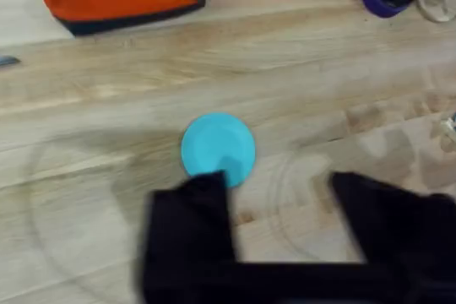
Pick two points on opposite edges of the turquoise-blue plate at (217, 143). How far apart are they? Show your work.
Real size ≈ 11.5 cm
Edge pixels: (183, 137), (255, 157)
Size in the image = sqrt((255 - 183)^2 + (157 - 137)^2) = 75 px
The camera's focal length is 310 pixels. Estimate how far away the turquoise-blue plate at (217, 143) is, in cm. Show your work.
Distance from the camera = focal length * real size / size in the image = 310 * 11.5 / 75 = 47.5 cm
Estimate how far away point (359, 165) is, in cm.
53.0
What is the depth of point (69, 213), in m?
0.415
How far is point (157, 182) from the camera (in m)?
0.446
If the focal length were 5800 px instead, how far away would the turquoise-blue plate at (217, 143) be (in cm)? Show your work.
Distance from the camera = focal length * real size / size in the image = 5800 * 11.5 / 75 = 889.3 cm
